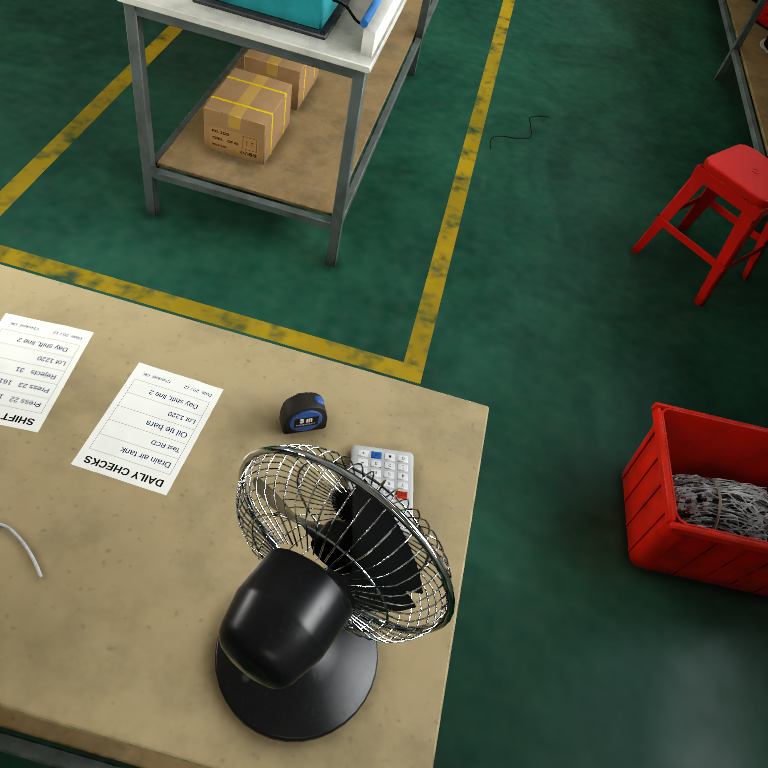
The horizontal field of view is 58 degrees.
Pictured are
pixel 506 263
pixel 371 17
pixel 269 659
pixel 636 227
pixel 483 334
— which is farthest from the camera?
pixel 636 227

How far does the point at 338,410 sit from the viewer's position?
1.150m

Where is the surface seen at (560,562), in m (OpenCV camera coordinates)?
(0.491, 0.496, 1.908)

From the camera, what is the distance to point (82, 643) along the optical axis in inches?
33.82

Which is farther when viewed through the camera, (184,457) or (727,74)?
(727,74)

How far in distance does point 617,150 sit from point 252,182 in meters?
1.928

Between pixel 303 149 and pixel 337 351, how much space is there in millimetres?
835

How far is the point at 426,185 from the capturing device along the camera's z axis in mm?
2894

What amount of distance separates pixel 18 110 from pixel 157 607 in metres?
2.549

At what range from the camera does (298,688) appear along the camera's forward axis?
33.18 inches

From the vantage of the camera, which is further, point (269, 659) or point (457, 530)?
point (457, 530)

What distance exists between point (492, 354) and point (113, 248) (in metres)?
1.345

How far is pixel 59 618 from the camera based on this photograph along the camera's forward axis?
0.872 meters

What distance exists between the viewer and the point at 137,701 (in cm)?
83.0

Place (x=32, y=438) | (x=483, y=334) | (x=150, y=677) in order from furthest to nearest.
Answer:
(x=483, y=334), (x=32, y=438), (x=150, y=677)

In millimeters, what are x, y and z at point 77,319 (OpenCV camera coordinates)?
(-523, -110, 1170)

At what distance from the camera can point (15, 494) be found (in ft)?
3.156

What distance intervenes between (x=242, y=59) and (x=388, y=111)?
648mm

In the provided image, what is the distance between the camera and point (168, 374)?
3.719ft

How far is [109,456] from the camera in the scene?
102.2cm

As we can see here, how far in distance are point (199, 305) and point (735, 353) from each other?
1.962 m

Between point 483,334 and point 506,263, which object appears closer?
point 483,334

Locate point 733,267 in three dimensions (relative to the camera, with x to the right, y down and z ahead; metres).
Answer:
(1.489, -0.496, 2.924)
